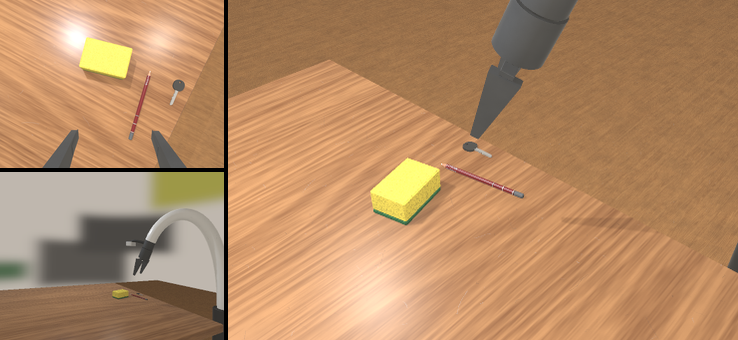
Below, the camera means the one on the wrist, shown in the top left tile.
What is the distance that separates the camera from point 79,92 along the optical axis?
307mm

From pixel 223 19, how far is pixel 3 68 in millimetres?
459

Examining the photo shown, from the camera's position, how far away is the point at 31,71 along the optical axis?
0.31 metres

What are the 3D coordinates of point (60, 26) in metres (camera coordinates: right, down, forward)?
(-0.105, -0.118, 0.314)

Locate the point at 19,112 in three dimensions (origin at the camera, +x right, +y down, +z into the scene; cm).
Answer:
(-18.0, 5.6, 30.1)

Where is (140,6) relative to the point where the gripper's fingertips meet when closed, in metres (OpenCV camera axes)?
(0.057, -0.213, 0.162)

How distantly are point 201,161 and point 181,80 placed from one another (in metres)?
1.08

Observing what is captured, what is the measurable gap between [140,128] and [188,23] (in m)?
0.24

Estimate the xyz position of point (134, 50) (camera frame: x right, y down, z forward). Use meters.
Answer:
(0.046, -0.068, 0.314)

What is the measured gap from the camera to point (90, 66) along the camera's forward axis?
0.27 metres

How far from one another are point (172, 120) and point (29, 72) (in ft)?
0.98

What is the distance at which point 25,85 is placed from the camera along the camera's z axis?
1.000ft

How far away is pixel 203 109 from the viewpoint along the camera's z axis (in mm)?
1116

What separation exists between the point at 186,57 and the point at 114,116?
190mm

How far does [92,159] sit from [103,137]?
0.154 ft

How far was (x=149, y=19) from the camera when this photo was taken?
319 millimetres

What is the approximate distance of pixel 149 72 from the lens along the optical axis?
31.2 cm

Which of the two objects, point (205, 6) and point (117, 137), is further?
point (205, 6)

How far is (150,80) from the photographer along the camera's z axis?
0.31 meters

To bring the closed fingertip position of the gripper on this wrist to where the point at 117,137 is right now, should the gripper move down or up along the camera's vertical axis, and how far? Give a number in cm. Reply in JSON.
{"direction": "down", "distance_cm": 5.4}

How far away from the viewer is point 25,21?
0.31 meters

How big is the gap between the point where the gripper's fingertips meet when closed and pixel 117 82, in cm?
16.1

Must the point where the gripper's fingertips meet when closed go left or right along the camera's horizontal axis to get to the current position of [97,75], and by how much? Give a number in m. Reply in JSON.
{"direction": "left", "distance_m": 0.031}
